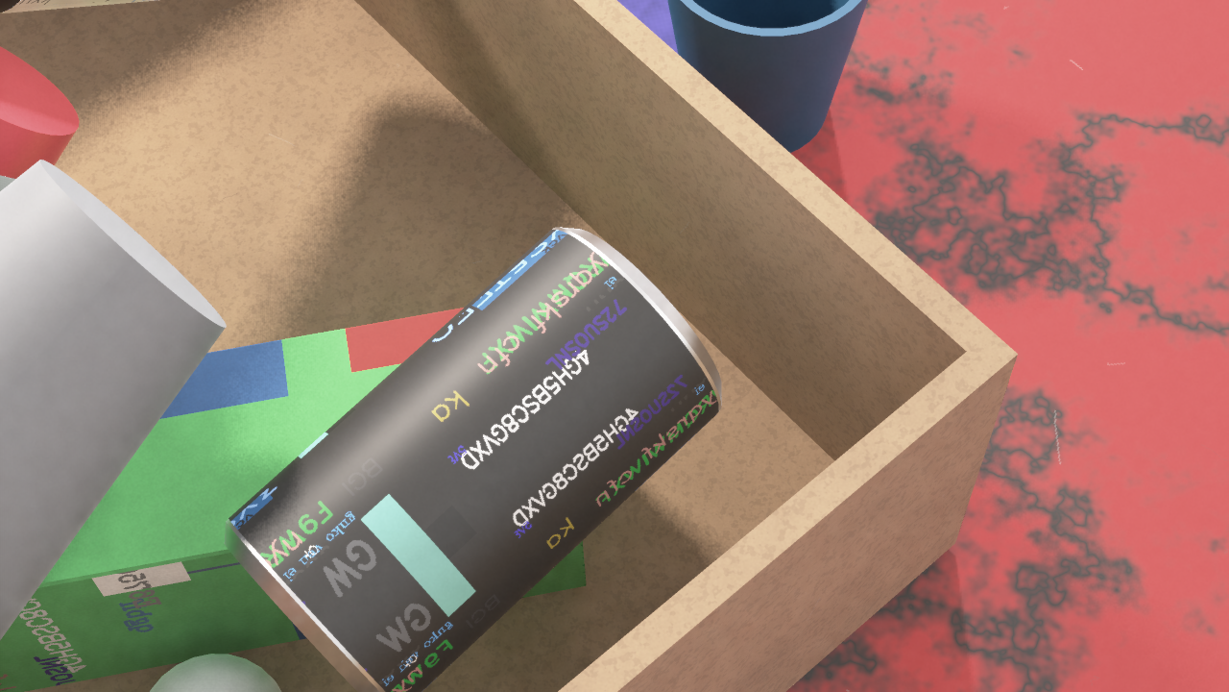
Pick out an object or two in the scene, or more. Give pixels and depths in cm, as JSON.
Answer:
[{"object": "can", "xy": [478, 463], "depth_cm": 46.7}]

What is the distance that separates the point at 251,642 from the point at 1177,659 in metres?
0.280

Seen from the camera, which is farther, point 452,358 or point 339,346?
point 339,346

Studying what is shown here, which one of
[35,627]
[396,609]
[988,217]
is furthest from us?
[988,217]

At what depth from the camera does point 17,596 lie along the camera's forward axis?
0.471 m

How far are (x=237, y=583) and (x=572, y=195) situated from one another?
0.186m

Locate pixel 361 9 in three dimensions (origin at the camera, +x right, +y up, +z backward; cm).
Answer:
(-9.3, 12.4, -70.4)

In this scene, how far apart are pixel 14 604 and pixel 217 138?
0.245m

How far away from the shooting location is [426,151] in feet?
2.203

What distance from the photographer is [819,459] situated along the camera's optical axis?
0.609 m

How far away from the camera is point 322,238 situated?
654 mm

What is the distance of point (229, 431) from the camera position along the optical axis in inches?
21.18

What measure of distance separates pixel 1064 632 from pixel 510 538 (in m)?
0.202

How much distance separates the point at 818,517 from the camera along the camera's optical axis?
1.545ft

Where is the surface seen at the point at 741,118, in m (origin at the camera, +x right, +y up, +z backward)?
(0.035, 0.063, -0.531)

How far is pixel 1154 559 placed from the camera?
59.5cm

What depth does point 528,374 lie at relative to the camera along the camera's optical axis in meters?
0.473

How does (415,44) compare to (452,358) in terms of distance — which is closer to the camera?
(452,358)
